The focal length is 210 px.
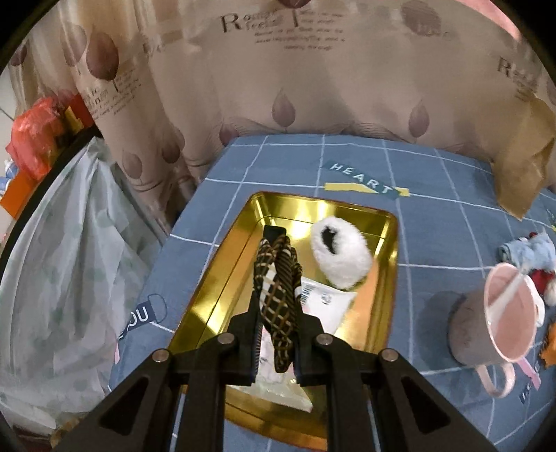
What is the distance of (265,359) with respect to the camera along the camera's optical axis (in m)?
0.157

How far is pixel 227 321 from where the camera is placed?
218mm

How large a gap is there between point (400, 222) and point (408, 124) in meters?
0.248

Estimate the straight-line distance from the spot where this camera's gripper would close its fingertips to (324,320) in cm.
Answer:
7.1

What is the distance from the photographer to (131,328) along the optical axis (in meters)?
0.212

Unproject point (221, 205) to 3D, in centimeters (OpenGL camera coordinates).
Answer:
(-8.1, 5.2, -31.9)

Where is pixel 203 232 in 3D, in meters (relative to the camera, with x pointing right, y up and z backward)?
(-0.100, 0.010, -0.291)

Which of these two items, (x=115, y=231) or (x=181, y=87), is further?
(x=115, y=231)

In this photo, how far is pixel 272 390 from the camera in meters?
0.144

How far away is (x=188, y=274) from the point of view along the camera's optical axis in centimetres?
25.6

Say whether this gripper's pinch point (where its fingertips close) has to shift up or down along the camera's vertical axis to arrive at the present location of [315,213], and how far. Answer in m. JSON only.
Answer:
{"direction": "up", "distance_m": 0.066}

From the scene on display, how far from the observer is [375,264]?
22.4cm

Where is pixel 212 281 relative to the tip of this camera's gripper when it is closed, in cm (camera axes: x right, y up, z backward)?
(-6.4, -1.0, -8.3)

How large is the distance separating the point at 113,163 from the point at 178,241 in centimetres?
44.2

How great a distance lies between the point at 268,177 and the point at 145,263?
52.9 cm

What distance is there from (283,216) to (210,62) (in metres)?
0.356

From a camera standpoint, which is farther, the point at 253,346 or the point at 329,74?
the point at 329,74

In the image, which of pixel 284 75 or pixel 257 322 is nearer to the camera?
pixel 257 322

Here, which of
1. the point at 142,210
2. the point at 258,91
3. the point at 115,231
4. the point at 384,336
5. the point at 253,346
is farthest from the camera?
the point at 142,210

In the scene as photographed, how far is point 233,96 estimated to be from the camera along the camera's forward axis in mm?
375

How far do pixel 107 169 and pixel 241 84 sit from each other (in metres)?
0.439

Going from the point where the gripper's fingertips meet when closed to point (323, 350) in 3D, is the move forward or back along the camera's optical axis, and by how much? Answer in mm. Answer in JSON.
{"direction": "back", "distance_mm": 58}

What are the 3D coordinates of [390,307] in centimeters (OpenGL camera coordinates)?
(9.6, -5.7, -15.3)

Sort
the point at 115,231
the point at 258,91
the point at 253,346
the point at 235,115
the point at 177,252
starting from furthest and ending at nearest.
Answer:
the point at 115,231, the point at 235,115, the point at 258,91, the point at 177,252, the point at 253,346

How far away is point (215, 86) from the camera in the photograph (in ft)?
1.175

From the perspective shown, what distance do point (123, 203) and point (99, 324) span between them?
394 millimetres

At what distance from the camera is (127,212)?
52.6 centimetres
